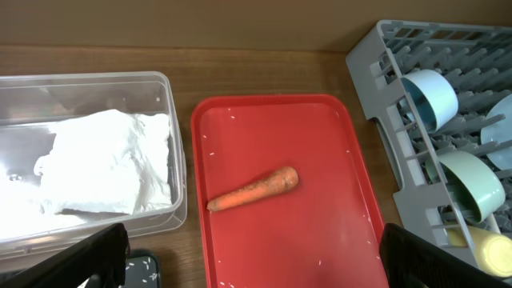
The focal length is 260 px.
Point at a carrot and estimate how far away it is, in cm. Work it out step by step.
Position in the image: (282, 181)
Endpoints: (214, 211), (297, 173)
Size in pixels = sqrt((297 - 214)**2 + (211 - 173)**2) = 91 px
Physical size ~ 13.8 cm
Depth = focal length * physical size / size in pixels = 260 * 13.8 / 91 = 39.4 cm
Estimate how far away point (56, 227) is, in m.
0.332
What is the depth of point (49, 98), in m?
0.336
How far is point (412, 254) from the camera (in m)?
0.076
